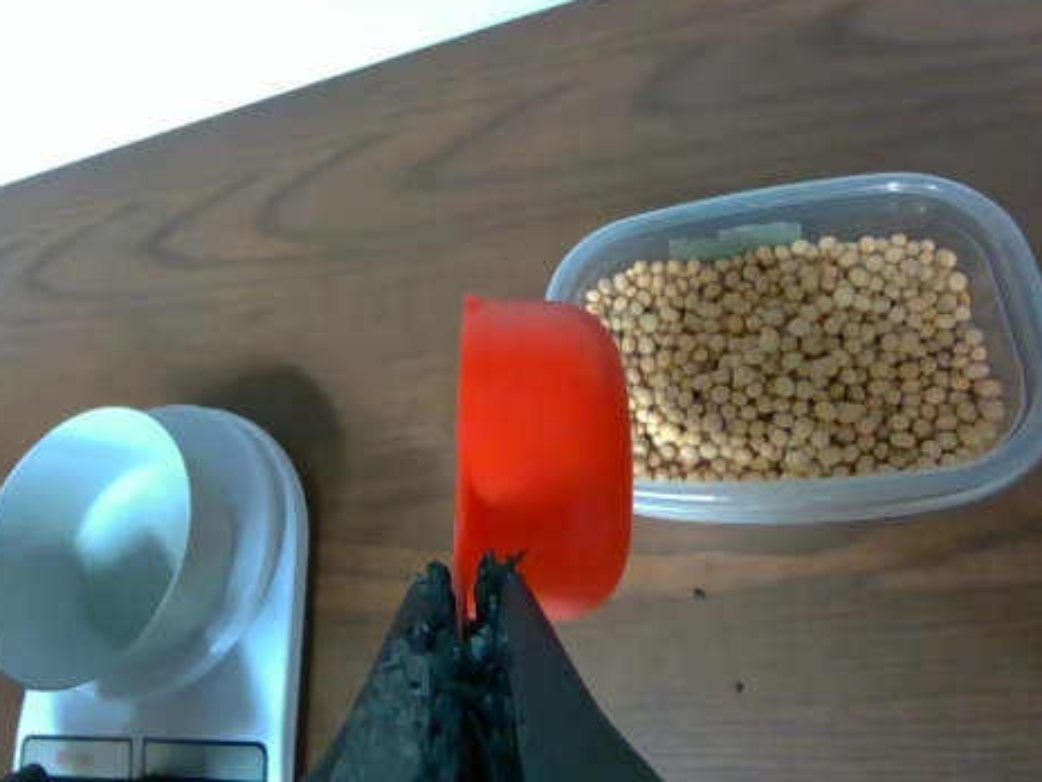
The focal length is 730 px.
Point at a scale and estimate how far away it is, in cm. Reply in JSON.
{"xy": [192, 715], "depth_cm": 32.7}
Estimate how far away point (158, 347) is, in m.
0.456
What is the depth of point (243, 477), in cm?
34.5
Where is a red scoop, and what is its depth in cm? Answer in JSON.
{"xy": [546, 452], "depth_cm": 11.1}
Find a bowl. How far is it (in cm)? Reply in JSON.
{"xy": [885, 205], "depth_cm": 25.9}
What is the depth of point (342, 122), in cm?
47.2
